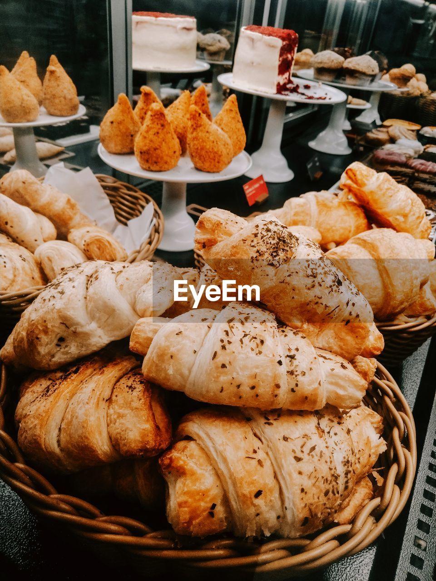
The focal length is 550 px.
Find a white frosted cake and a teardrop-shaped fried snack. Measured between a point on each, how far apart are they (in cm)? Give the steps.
White frosted cake: pixel (265, 58), depth ~ 97.9 cm
Teardrop-shaped fried snack: pixel (157, 141), depth ~ 71.5 cm
Offset across the image ~ 27.1 cm
Depth offset = 97.9 - 71.5 = 26.4 cm
Total distance = sqrt(offset across the image**2 + depth offset**2) = sqrt(27.1**2 + 26.4**2) = 37.8 cm
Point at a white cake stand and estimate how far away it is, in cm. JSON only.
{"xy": [176, 191], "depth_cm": 82.7}
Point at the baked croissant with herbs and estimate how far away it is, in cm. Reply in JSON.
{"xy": [245, 360], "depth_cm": 41.7}
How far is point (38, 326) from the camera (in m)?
0.46
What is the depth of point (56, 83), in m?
0.74
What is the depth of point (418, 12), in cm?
63.9
